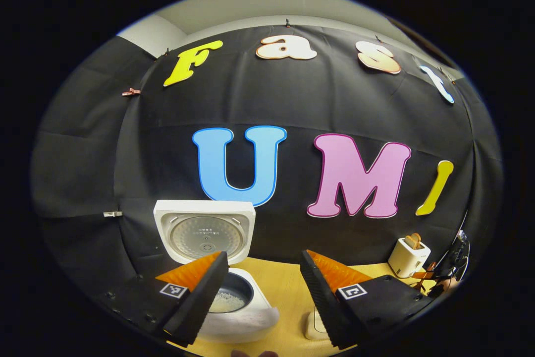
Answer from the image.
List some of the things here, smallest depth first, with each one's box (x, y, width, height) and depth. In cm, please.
- pink letter M: [307, 133, 104, 85], 45.0 cm
- blue letter U: [193, 125, 93, 82], 52.1 cm

